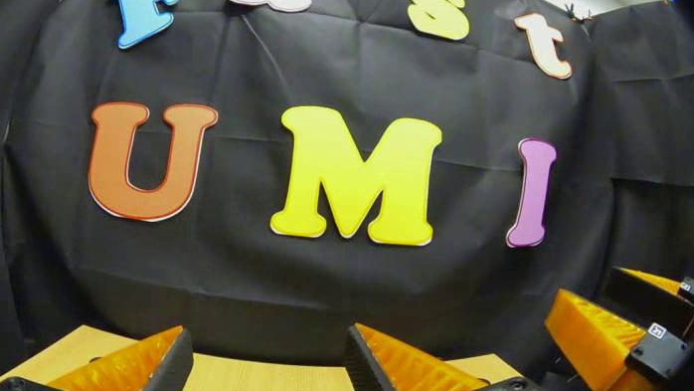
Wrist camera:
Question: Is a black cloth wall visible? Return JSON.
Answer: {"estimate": true}

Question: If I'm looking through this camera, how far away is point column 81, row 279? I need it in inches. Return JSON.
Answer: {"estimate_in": 20.4}

